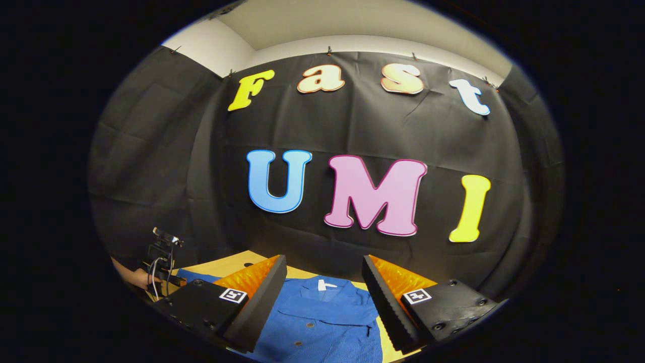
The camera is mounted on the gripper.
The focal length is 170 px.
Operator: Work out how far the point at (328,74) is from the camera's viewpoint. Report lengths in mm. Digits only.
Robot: 581
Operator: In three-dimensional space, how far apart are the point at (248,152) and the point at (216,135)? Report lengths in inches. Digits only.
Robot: 12.2
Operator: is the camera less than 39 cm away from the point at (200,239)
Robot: no
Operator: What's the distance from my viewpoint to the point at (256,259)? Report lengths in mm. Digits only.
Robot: 685
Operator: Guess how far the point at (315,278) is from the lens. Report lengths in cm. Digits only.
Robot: 59.2
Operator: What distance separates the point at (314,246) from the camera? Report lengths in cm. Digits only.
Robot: 63.1
